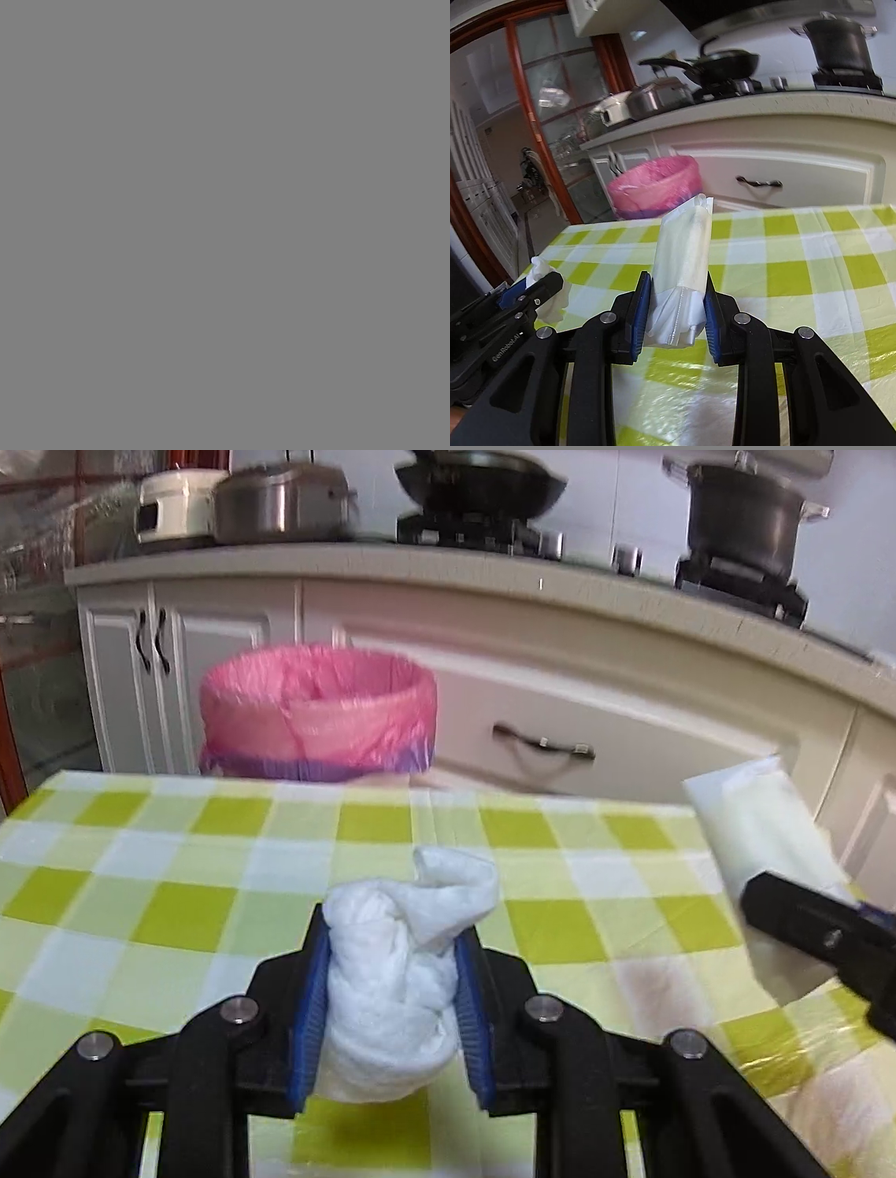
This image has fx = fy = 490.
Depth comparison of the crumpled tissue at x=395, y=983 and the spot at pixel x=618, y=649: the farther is the spot at pixel x=618, y=649.
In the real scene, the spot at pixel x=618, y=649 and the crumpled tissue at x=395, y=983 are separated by 49 centimetres, point to point.
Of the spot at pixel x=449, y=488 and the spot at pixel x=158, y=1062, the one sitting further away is the spot at pixel x=449, y=488.
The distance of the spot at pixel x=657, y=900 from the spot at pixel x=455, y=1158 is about 23 centimetres.
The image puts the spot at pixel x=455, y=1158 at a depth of 16 centimetres.
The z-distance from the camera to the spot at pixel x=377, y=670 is 56 centimetres.
